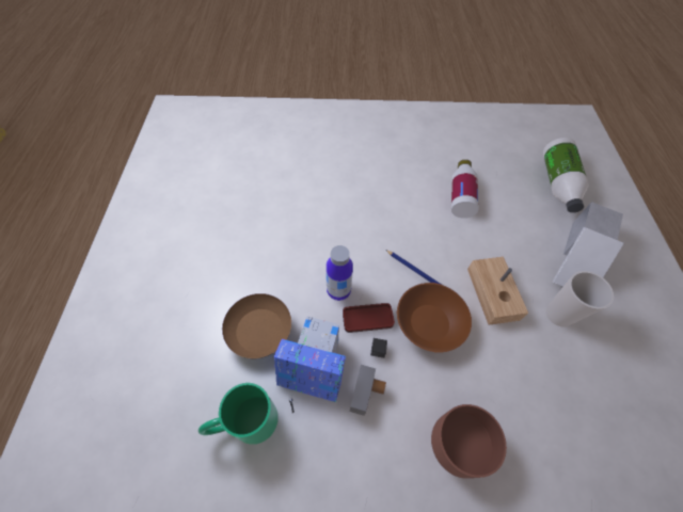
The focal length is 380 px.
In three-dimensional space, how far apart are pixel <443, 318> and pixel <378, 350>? 137 mm
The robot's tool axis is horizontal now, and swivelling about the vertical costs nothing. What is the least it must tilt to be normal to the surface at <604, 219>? 90 deg
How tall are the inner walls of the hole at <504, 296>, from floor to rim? 18 mm
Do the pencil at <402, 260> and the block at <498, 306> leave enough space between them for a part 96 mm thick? No
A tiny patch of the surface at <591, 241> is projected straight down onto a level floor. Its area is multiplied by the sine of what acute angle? 48 deg
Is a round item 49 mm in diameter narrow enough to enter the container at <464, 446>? Yes
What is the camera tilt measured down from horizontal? 58 deg
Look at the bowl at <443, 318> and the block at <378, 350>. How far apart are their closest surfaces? 28 mm
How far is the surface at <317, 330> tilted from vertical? 90 deg
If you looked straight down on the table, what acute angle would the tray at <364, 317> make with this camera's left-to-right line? 7 deg
